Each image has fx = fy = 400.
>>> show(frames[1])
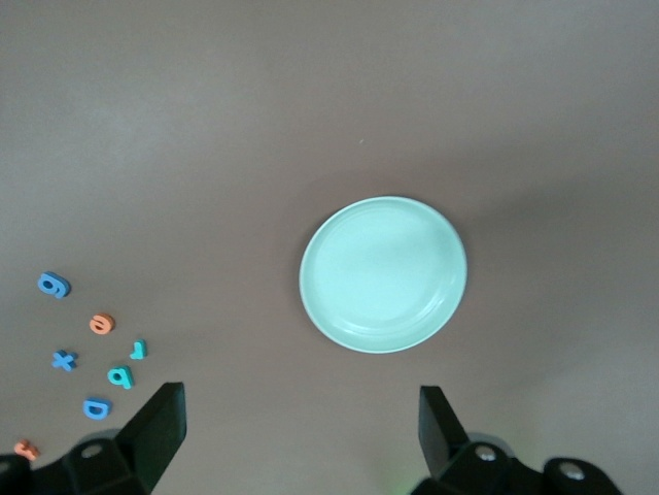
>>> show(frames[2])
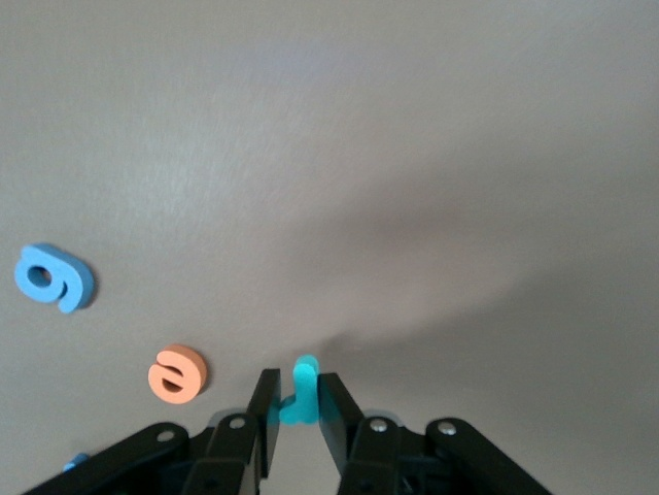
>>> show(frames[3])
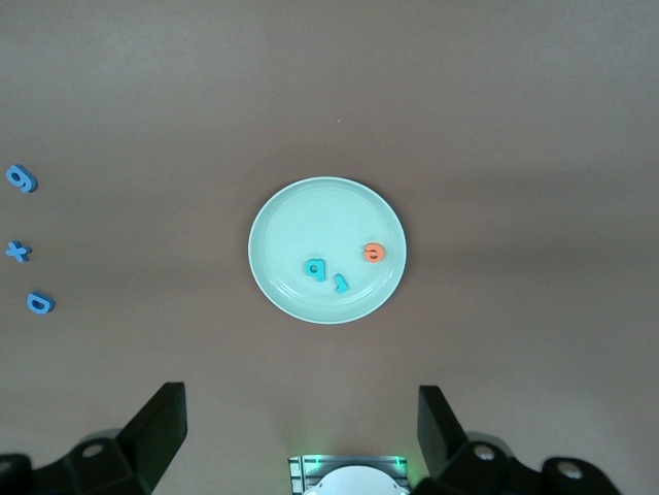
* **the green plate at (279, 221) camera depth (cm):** 50.6
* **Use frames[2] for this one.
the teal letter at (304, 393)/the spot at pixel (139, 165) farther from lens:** spot at pixel (139, 165)
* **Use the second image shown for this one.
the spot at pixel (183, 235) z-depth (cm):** 18.2
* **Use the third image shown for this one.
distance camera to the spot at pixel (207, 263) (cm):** 54.0
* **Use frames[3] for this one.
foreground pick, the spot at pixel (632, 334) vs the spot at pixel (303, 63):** spot at pixel (303, 63)
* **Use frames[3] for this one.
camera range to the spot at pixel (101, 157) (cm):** 49.3
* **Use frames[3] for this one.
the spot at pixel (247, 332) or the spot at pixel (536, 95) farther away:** spot at pixel (247, 332)
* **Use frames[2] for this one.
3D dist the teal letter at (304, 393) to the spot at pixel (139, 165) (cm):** 12.3
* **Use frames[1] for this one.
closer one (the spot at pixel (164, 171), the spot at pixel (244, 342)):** spot at pixel (164, 171)
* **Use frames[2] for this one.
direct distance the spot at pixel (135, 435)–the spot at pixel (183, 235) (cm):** 9.3
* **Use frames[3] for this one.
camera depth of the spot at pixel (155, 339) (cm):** 59.1
